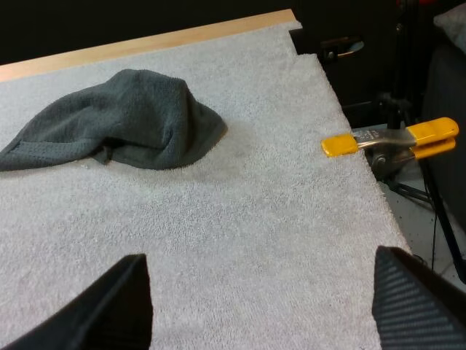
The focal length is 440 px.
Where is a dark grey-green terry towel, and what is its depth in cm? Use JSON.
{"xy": [141, 119], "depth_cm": 46.0}
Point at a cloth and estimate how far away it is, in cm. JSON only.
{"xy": [259, 236], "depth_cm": 38.8}
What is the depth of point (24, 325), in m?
0.347
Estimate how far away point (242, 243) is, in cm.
38.5
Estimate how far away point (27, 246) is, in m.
0.407
